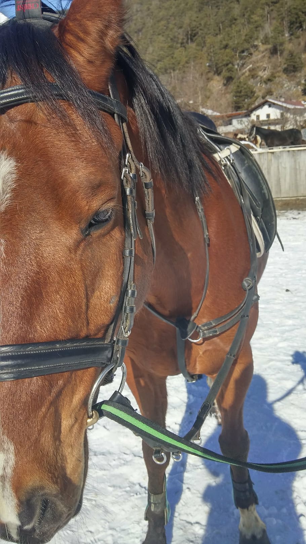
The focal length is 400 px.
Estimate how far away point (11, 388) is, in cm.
77.4
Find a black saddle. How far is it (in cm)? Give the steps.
Pixel: (247, 177)
Edge pixels: (194, 116), (276, 234)
Size in the image = sqrt((276 - 194)^2 + (234 - 116)^2) = 144 px
Real size: about 60.2 cm
Distance from the camera = focal length * real size / size in the image = 400 * 60.2 / 144 = 167.2 cm
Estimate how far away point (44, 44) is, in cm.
85.0
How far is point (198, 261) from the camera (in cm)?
128.4
